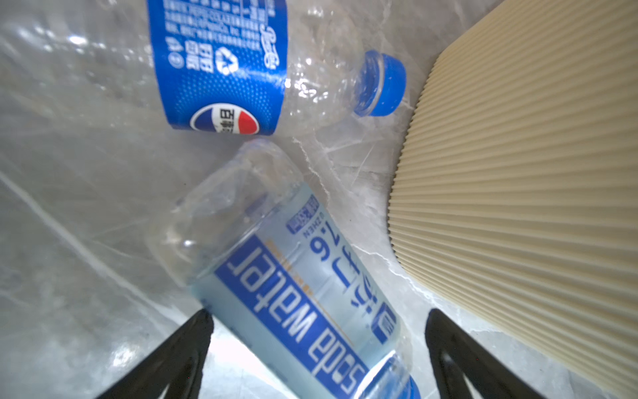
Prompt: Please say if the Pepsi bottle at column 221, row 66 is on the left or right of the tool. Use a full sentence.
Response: From the hand's current position, the Pepsi bottle at column 221, row 66 is to the left.

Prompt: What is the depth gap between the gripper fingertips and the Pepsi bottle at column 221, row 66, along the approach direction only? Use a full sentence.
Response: The axial distance from the jaws to the Pepsi bottle at column 221, row 66 is 25 mm.

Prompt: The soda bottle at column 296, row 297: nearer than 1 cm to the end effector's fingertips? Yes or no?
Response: no

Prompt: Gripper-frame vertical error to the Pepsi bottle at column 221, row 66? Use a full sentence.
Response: The up/down move of the end effector in its own frame that lines it up with the Pepsi bottle at column 221, row 66 is 91 mm up.

